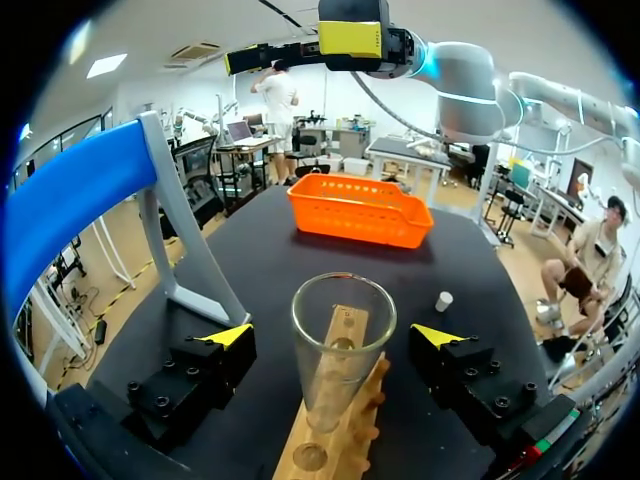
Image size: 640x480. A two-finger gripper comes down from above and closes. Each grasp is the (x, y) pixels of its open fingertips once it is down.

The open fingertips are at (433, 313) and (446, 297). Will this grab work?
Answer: Yes

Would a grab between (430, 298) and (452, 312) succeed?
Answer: Yes

